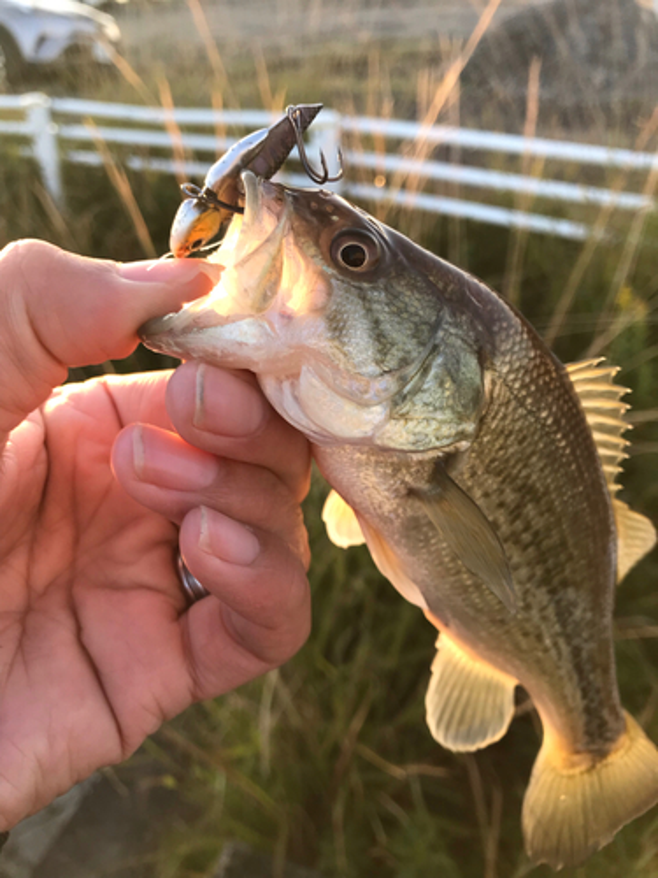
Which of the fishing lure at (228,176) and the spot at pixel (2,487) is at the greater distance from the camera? the spot at pixel (2,487)
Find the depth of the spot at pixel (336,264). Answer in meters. 0.195 m
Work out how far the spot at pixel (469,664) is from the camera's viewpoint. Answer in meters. 0.268 m
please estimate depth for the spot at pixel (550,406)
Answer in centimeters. 22.3 cm
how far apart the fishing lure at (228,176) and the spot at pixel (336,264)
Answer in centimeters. 3.0 cm
